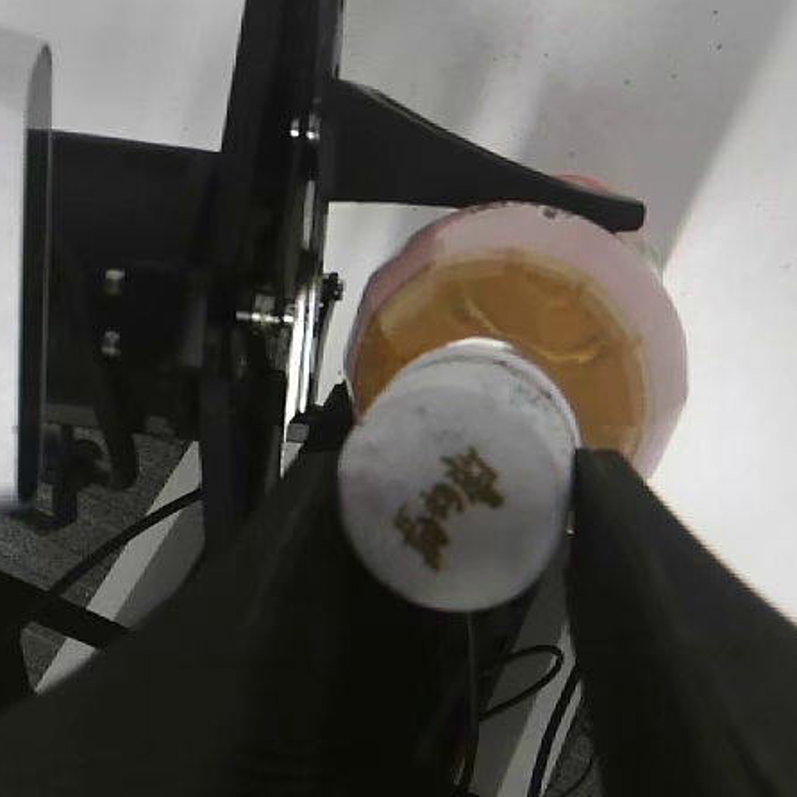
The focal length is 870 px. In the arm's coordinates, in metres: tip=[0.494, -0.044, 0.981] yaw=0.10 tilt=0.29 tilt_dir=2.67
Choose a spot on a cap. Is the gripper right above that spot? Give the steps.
Cap: pixel (460, 495)
Where the gripper would land: (460, 519)
Offset right in the image ≈ 0.003 m
Offset up in the image ≈ 0.012 m
Image right, in the arm's axes = (cos(yaw), sin(yaw)) = (cos(0.10), sin(0.10)) = (0.995, 0.100)
Image up, in the arm's axes = (-sin(yaw), cos(yaw)) = (-0.100, 0.995)
Move = offset right × image right + offset up × image up = 0.003 × (0.995, 0.100) + 0.012 × (-0.100, 0.995) = (0.002, 0.012) m
New position = tip + move = (0.494, -0.044) + (0.002, 0.012) = (0.496, -0.032) m
Length of the move = √(0.002² + 0.012²) = 0.012 m
Lined up (within 0.02 m)? 0.012 < 0.02, so yes
